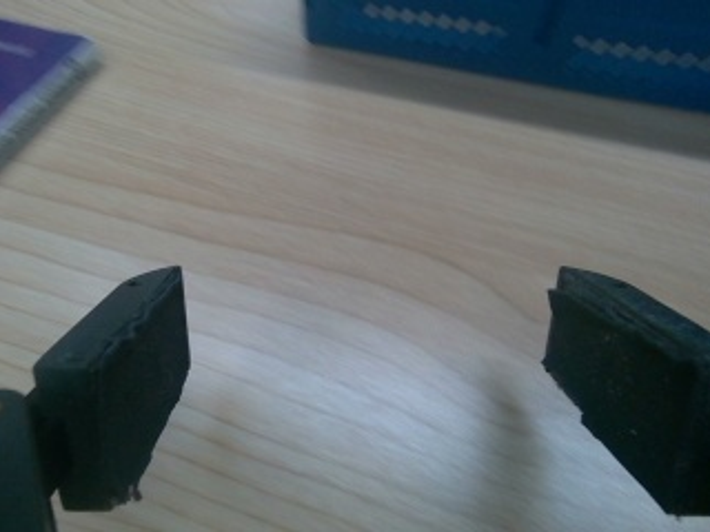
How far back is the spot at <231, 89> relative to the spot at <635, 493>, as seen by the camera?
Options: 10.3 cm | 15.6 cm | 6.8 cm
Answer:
6.8 cm
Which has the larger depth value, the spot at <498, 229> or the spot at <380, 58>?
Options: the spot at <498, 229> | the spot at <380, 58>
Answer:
the spot at <380, 58>
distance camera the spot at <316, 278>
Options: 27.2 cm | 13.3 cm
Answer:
13.3 cm
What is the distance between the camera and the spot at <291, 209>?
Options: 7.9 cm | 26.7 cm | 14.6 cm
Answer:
14.6 cm
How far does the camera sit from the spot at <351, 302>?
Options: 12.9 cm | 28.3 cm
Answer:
12.9 cm
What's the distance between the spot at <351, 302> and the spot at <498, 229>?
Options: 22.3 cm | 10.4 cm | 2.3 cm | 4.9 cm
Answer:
4.9 cm
